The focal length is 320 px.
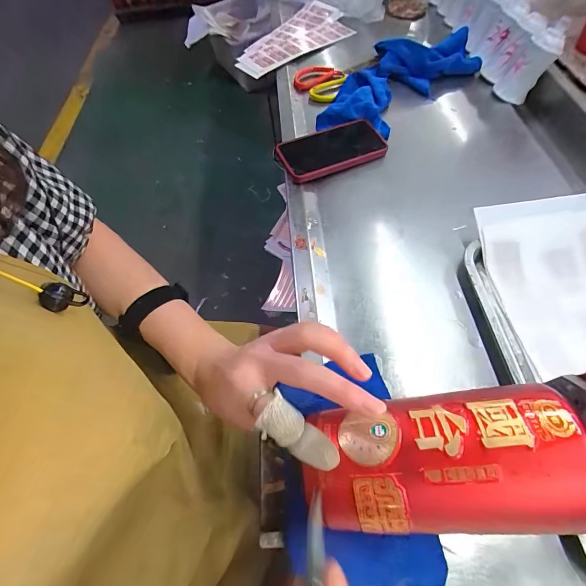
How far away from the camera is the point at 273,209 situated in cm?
148.6

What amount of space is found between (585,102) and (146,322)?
2.505 ft

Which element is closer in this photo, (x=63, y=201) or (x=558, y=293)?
(x=63, y=201)

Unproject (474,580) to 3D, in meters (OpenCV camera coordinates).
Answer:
(0.147, 0.233, 0.260)

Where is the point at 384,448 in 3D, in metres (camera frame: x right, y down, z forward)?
(0.057, 0.097, 0.200)

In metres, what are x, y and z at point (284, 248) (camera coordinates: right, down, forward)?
(-0.021, -0.106, 0.770)

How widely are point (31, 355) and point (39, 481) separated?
0.06 metres

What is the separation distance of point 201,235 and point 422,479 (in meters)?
1.88

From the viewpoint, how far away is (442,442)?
19.2 cm

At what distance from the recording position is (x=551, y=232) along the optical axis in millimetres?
388

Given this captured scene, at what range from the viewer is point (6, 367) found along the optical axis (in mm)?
145

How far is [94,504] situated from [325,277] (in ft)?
1.00

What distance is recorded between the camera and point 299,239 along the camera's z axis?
17.27 inches

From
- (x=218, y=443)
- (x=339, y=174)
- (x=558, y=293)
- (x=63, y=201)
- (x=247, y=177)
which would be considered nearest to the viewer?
(x=63, y=201)

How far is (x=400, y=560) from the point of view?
8.85 inches

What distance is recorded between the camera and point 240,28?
1.67 metres

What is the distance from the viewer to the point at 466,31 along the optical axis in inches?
27.99

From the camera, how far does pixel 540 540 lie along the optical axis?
10.62 inches

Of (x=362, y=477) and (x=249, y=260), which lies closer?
(x=362, y=477)

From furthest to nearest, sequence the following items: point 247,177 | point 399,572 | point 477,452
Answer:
point 247,177
point 399,572
point 477,452

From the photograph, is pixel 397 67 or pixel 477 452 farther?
pixel 397 67

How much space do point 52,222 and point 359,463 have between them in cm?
29.9
